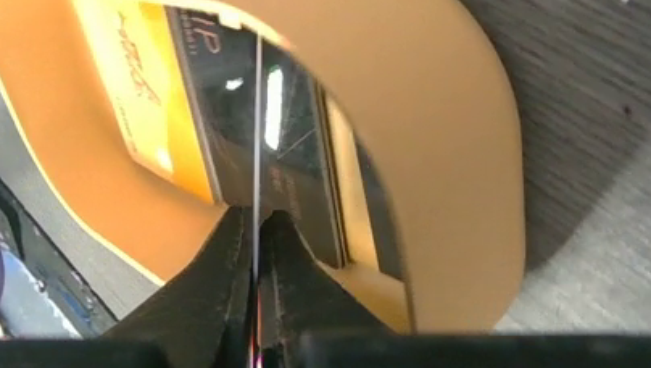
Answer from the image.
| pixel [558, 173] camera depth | 0.142 metres |
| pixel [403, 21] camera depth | 0.122 metres |
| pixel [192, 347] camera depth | 0.076 metres |
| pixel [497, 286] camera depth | 0.147 metres |
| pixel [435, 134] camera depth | 0.120 metres |
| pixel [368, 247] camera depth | 0.192 metres |
